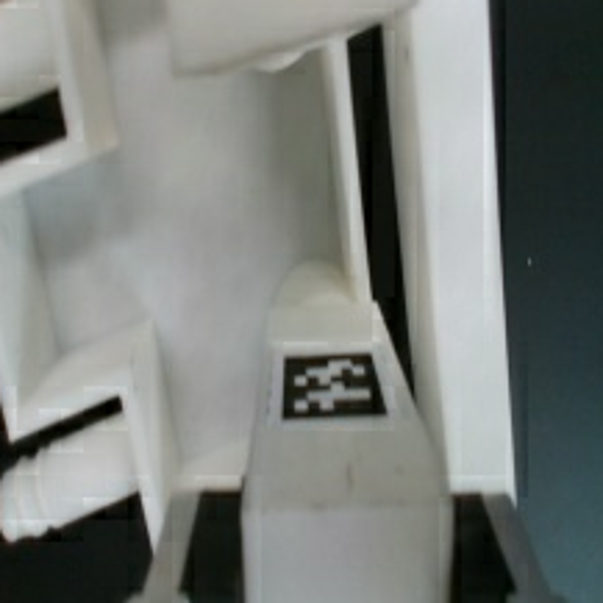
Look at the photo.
How far is the spot at x=12, y=195 from where the picture was taken (inches)? Roughly is fine. The spot at x=12, y=195 sits about 5in away.
If I'm looking through this camera, how far away is the spot at x=201, y=187 (inches)? Roughly is fine. The depth is 6in.
what is distance of the spot at x=95, y=534 to the camera
In inches, please. Roughly is fine. Maybe 6in.
How far is the spot at x=18, y=76 from the spot at x=409, y=23 (inches)? Roughly is fine. ~4in
Work out how far the spot at x=201, y=187 is from the spot at x=48, y=184. In inches, please. Roughly is fine. It comes to 2in.
Depth reading at the spot at x=548, y=51 (inches)? Roughly is fine. Its depth is about 6in.
please estimate depth for the spot at x=409, y=23
In inches, please. Roughly is fine. 4in from the camera.
Estimate depth: the spot at x=18, y=76. In inches, please. Roughly is fine. It's roughly 5in from the lens.
